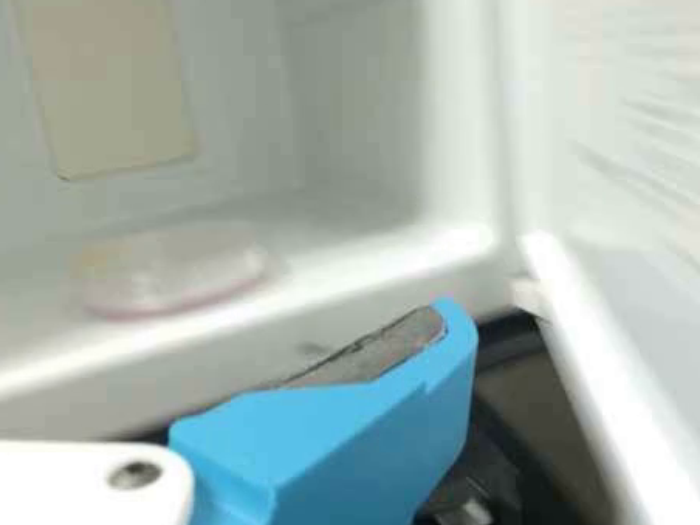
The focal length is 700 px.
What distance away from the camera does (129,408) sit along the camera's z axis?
0.849 ft

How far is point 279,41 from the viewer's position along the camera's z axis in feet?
1.650

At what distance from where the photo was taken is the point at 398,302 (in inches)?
11.42

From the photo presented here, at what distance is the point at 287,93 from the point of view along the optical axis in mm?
517

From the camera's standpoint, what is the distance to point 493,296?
30.3 cm
